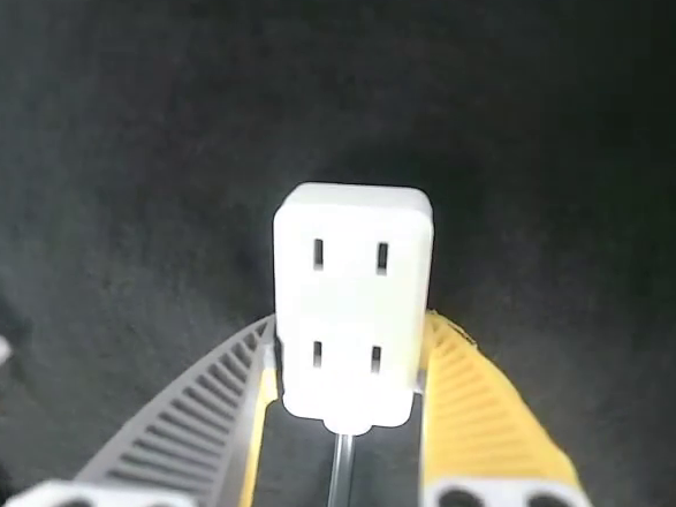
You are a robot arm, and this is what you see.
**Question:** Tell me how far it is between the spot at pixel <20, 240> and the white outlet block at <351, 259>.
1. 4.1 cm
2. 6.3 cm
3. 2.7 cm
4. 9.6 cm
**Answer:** 4.

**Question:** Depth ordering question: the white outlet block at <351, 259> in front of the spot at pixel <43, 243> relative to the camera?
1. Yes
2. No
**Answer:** 1.

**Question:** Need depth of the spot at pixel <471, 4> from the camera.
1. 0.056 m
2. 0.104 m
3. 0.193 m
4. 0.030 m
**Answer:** 2.

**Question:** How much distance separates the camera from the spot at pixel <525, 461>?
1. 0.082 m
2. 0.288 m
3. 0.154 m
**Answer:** 1.

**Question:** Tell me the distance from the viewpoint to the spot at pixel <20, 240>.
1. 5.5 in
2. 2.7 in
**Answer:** 1.

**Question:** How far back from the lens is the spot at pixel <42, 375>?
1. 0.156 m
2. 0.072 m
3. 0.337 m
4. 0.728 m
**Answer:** 1.

